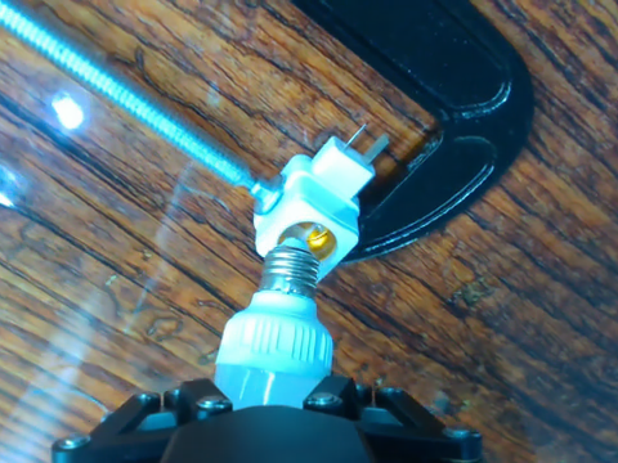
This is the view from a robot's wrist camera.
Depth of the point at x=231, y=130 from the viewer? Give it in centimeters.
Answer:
That's 29.8 centimeters.
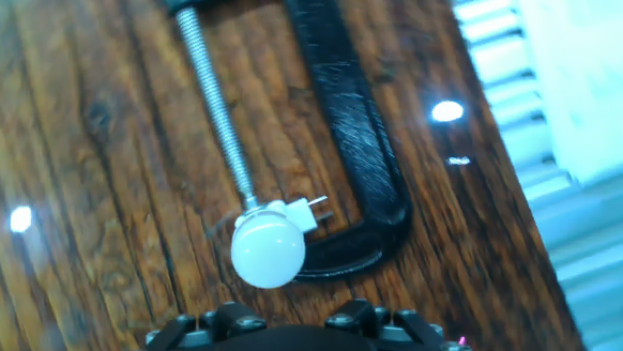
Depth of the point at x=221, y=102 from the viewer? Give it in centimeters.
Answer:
That's 39.5 centimeters.
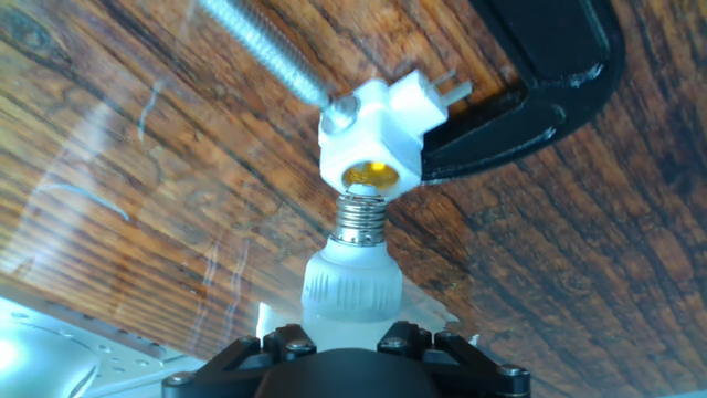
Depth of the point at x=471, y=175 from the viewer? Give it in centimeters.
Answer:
That's 28.9 centimeters.
